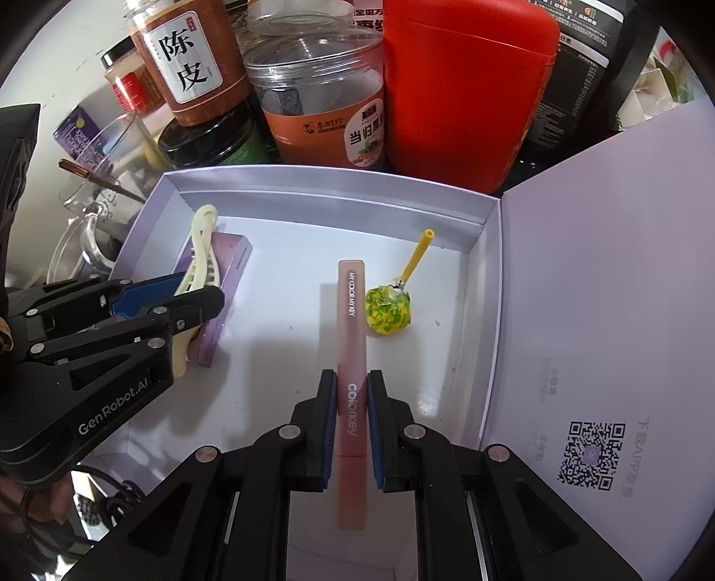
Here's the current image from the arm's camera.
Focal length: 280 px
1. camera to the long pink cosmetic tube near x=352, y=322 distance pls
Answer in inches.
The camera is 4.7in from the long pink cosmetic tube near x=352, y=322.
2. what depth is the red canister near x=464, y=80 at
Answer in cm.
9.3cm.
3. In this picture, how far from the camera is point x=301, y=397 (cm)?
14.9cm.
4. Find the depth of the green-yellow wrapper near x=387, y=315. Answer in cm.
13.5cm or so.
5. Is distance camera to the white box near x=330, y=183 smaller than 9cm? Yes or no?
no
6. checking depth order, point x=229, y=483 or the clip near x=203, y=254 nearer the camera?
Closer: point x=229, y=483
